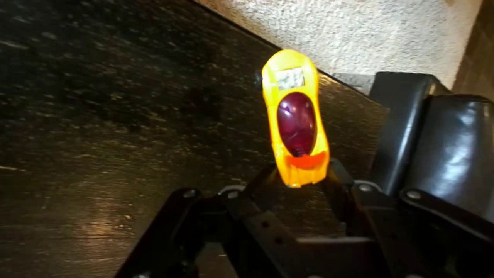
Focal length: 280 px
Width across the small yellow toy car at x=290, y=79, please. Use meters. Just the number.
0.026

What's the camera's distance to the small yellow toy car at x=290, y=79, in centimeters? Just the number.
14.3

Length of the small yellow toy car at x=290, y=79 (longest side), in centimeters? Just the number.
7.0

